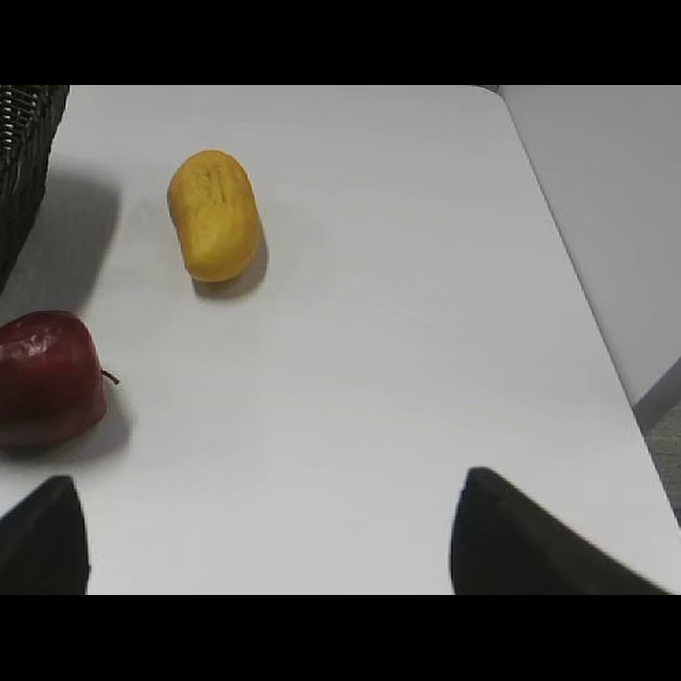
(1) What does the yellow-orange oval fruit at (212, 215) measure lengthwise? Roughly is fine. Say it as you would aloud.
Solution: one hundred one millimetres
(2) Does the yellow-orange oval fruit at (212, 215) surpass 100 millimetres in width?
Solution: no
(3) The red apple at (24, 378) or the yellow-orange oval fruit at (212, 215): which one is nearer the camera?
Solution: the red apple
